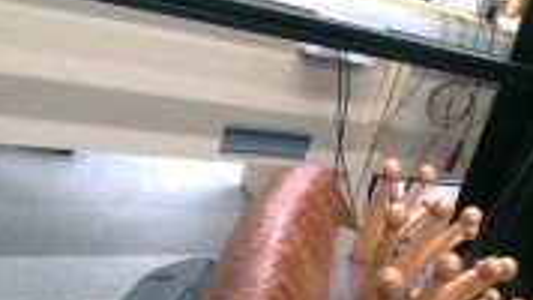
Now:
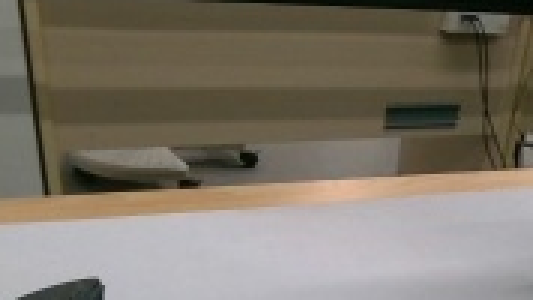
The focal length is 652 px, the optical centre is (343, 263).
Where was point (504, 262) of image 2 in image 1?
out of view
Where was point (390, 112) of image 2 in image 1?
[229, 133]
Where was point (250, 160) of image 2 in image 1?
[63, 150]
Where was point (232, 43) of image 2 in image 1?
[25, 20]
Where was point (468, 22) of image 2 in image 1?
[332, 45]
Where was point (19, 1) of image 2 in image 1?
out of view
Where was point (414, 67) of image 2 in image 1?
[263, 86]
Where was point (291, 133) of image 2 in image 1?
[101, 142]
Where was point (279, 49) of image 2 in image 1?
[92, 38]
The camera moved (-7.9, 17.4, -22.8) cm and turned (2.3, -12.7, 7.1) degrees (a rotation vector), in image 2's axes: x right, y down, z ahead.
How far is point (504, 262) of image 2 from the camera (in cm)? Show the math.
Same point in image 1: out of view, so can't triangulate
Depth by eye ≈ 42.5 cm
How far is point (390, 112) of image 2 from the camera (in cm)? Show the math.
Same point in image 1: (229, 133)
Lens distortion: small
Corrected for the turn = (229, 133) rotated by (-2.3, 12.7, -7.1) degrees = (361, 168)
Disparity in y = 168 − 112 = 56 px
Pixels from centre = 168 − 263 = -95 px
Depth = (focal length × move down − pixels from centre × move ahead) / disparity = (652 × 17.4 − (-95) × (-22.8)) / 56 = (11344.8 − 2166) / 56 = 9178.8 / 56 = 163.9 cm
